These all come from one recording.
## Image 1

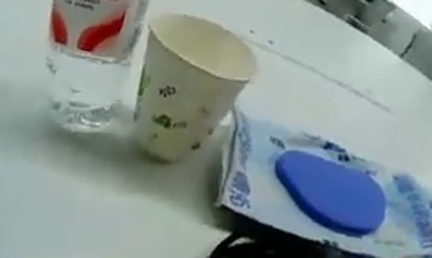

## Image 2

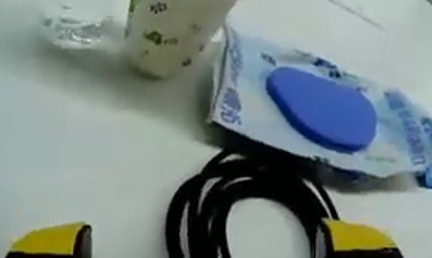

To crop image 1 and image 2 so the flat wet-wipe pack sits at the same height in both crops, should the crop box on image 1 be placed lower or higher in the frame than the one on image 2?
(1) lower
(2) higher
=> 1
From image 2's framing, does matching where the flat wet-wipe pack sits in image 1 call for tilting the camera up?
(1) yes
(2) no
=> 1
